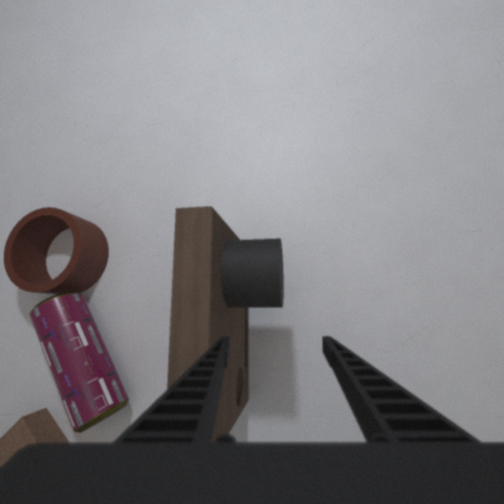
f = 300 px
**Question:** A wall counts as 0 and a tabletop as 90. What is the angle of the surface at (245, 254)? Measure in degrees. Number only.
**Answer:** 66

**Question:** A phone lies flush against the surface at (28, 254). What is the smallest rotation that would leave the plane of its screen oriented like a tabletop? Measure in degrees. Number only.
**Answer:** 90

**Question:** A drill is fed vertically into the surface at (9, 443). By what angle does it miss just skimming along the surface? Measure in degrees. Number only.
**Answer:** 90

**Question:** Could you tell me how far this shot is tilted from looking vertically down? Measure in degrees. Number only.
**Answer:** 14

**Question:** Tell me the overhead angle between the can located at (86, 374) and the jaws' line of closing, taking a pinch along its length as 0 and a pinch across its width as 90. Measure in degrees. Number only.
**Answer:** 59

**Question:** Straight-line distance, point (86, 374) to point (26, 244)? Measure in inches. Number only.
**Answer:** 7

